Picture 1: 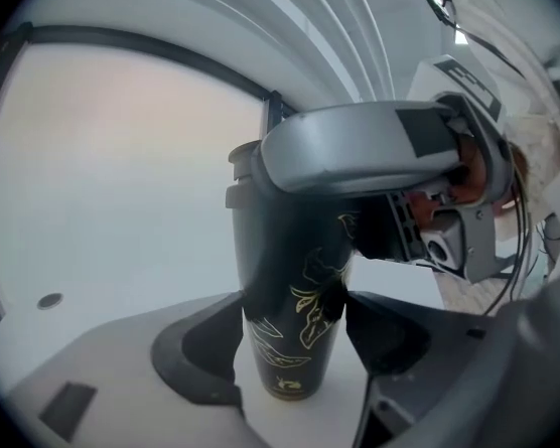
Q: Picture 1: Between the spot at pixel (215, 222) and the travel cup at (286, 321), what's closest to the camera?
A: the travel cup at (286, 321)
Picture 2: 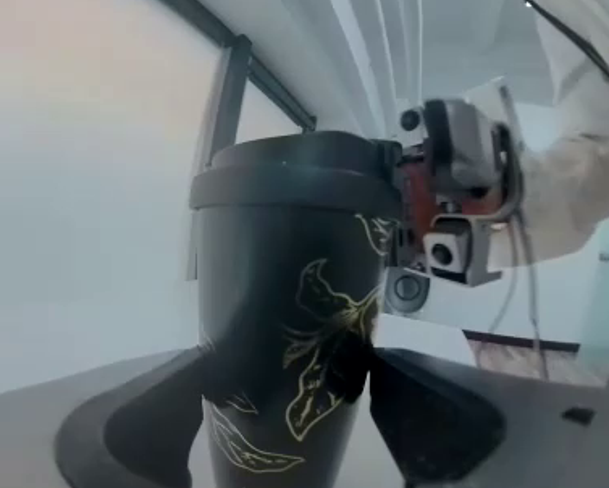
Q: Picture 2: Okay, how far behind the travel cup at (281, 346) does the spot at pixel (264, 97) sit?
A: 117.4 cm
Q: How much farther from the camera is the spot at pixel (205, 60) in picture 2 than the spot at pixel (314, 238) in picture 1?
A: 78.0 cm
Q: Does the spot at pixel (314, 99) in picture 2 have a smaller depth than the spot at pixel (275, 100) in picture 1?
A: no
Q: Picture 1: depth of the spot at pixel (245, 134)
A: 91.2 cm
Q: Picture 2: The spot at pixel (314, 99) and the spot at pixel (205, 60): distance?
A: 83.2 cm
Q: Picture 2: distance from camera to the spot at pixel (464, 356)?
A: 35.1 cm
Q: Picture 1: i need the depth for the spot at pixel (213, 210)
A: 82.3 cm
